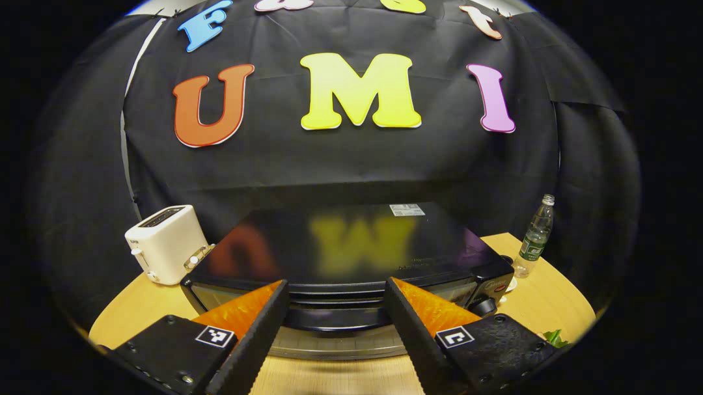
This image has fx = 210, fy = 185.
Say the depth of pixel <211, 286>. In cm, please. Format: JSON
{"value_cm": 12.7}
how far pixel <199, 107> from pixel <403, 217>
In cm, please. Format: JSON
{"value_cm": 63.3}
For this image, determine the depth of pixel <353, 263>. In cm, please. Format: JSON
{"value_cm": 16.7}
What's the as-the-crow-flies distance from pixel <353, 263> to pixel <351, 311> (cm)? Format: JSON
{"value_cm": 4.7}
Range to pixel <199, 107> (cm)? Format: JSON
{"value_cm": 43.4}
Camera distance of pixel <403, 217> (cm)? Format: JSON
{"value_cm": 26.0}
